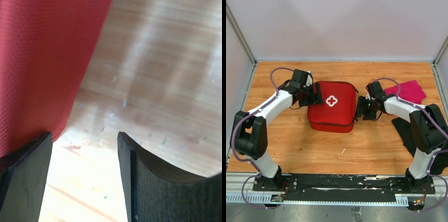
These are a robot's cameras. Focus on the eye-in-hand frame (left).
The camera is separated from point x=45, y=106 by 12 cm.
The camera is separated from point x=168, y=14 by 12 cm.
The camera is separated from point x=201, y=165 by 16 cm.
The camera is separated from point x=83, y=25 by 11 cm.
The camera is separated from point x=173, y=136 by 16 cm.
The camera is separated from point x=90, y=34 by 13 cm.
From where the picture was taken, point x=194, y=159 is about 16 cm away.
